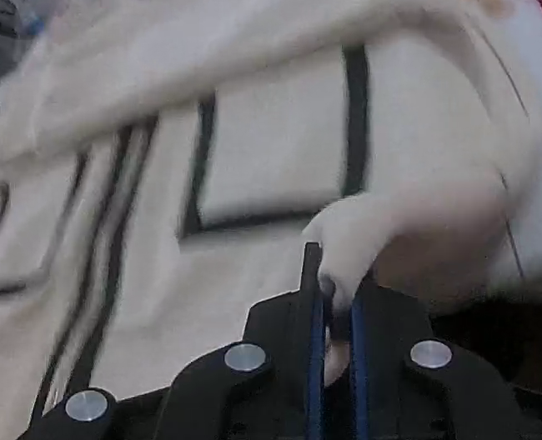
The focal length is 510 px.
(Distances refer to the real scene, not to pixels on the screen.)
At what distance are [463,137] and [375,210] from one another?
11.6 cm

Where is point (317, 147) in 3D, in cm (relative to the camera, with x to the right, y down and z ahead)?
(2.5, -3.9, 27.4)

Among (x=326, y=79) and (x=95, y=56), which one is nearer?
(x=326, y=79)

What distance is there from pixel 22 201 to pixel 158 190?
161 millimetres

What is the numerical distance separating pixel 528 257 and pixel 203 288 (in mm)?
158

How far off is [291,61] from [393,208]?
0.679ft

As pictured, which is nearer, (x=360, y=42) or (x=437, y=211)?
(x=437, y=211)

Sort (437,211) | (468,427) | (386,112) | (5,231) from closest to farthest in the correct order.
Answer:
(468,427), (437,211), (386,112), (5,231)

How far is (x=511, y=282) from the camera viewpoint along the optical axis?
0.182 m

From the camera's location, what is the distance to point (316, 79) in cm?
30.0

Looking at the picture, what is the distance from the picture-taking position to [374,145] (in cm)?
25.4

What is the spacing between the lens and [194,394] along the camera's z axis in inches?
3.00

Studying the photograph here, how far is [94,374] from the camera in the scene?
0.902ft

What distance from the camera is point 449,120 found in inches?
9.23

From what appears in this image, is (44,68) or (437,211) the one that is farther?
(44,68)

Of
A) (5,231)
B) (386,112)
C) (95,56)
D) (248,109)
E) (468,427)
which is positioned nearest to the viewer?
(468,427)

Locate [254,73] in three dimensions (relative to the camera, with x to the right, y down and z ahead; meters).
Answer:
(-0.012, -0.096, 0.330)

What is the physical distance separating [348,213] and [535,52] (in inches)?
6.64

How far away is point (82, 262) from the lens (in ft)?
1.039

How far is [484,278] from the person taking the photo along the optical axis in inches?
7.22

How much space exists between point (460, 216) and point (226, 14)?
0.988 ft

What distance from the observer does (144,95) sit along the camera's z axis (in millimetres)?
367

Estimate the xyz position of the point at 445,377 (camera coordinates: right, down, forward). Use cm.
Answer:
(2.6, 2.6, 7.5)
